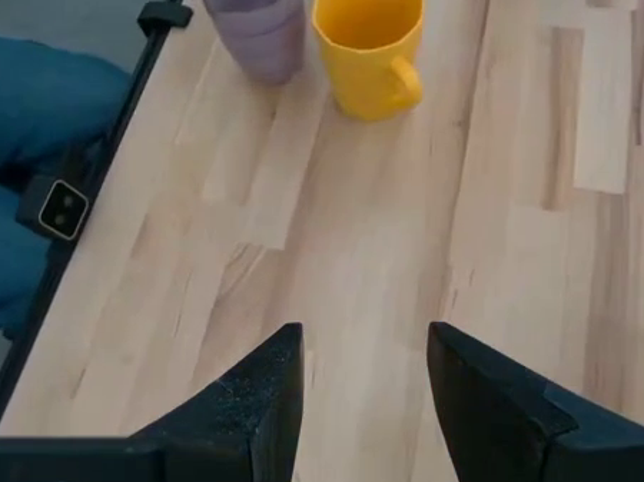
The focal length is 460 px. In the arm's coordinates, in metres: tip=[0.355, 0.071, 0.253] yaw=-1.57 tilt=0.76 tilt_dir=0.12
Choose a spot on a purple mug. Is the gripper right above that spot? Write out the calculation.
Purple mug: pixel (259, 23)
Where the gripper would land: (380, 416)
Offset right in the picture ~ -0.086 m
Offset up in the picture ~ 0.309 m
Picture right, in the arm's axes = (cos(yaw), sin(yaw)) = (cos(-1.57), sin(-1.57)) = (0.001, -1.000)
Picture up, in the arm's axes = (-sin(yaw), cos(yaw)) = (1.000, 0.001)
Move = offset right * picture right + offset up * picture up = -0.086 * (0.001, -1.000) + 0.309 * (1.000, 0.001) = (0.309, 0.086) m
New position = tip + move = (0.355, 0.071) + (0.309, 0.086) = (0.664, 0.157) m
Length of the move = sqrt(0.309**2 + 0.086**2) = 0.321 m
Lined up (within 0.02 m)? 0.321 >= 0.02, so no
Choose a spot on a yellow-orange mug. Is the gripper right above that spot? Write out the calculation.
Yellow-orange mug: pixel (369, 29)
Where the gripper would land: (380, 416)
Offset right in the picture ~ 0.007 m (as if seen from straight overhead; perspective puts the point's pixel left of the landing spot)
Offset up in the picture ~ 0.335 m
Picture right, in the arm's axes = (cos(yaw), sin(yaw)) = (cos(-1.57), sin(-1.57)) = (0.001, -1.000)
Picture up, in the arm's axes = (-sin(yaw), cos(yaw)) = (1.000, 0.001)
Move = offset right * picture right + offset up * picture up = 0.007 * (0.001, -1.000) + 0.335 * (1.000, 0.001) = (0.335, -0.007) m
New position = tip + move = (0.355, 0.071) + (0.335, -0.007) = (0.690, 0.064) m
Length of the move = sqrt(0.335**2 + (-0.007)**2) = 0.335 m
Lined up (within 0.02 m)? 0.335 >= 0.02, so no
